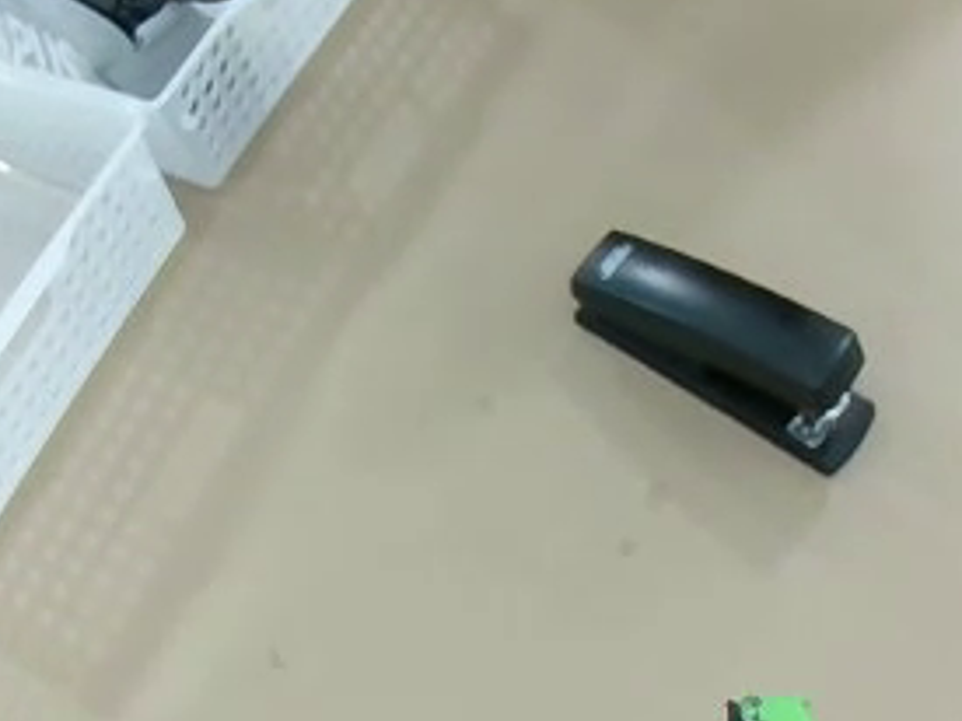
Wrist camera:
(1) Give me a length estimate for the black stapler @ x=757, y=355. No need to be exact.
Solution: 118 mm.
